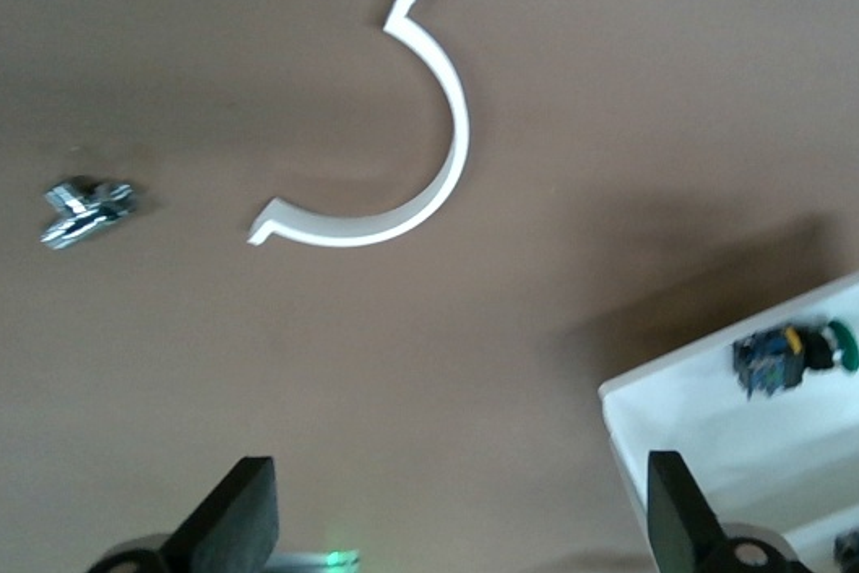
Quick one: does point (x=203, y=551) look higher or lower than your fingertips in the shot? Lower.
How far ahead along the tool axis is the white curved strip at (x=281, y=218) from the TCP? 0.255 m.
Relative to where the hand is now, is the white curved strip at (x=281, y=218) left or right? Left.
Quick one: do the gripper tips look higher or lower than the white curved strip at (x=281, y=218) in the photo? Lower.
